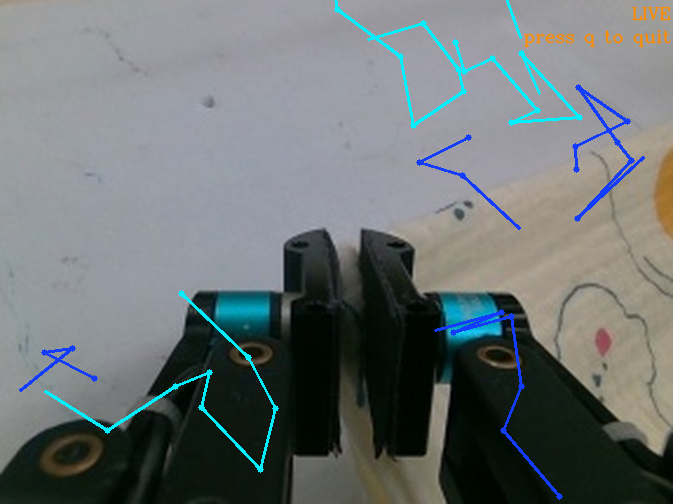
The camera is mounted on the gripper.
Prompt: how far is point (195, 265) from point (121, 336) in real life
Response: The vector from point (121, 336) to point (195, 265) has a length of 3.1 centimetres.

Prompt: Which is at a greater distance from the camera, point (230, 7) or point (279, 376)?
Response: Of point (230, 7) and point (279, 376), the one sitting further away is point (230, 7).

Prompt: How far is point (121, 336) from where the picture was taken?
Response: The depth of point (121, 336) is 13.5 centimetres.

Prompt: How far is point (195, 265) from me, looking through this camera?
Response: The camera is separated from point (195, 265) by 15.5 centimetres.

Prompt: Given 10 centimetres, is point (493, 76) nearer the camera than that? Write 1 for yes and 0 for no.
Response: 0

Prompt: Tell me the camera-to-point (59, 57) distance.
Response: Along the camera's viewing axis, point (59, 57) is 19.9 centimetres out.

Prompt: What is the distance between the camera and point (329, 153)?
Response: The camera is separated from point (329, 153) by 20.0 centimetres.

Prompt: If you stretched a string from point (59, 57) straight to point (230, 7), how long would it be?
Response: Measured point to point, point (59, 57) and point (230, 7) are 8.9 centimetres apart.

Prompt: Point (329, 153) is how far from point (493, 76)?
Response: Between point (493, 76) and point (329, 153), the distance is 11.4 centimetres.

